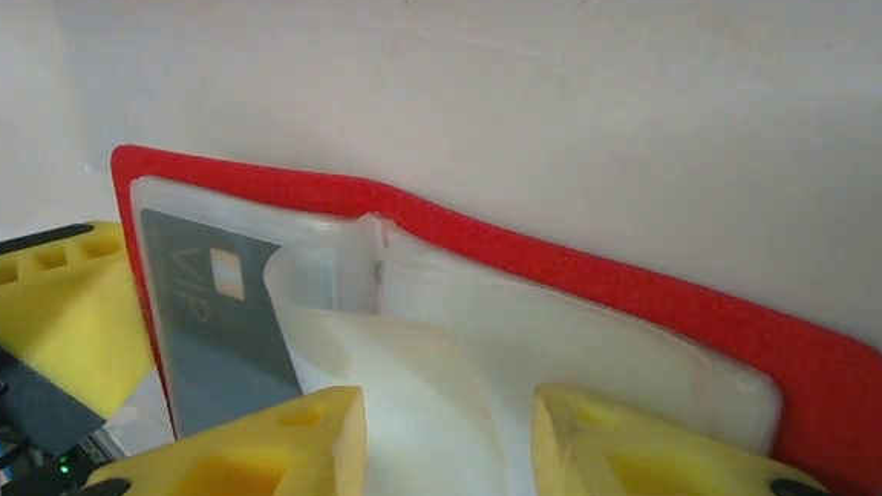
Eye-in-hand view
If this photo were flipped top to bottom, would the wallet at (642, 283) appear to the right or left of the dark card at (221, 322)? Right.
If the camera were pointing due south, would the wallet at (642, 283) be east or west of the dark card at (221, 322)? West.
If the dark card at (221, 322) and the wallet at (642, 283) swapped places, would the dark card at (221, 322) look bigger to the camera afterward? Yes.
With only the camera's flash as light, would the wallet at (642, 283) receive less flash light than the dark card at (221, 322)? No.
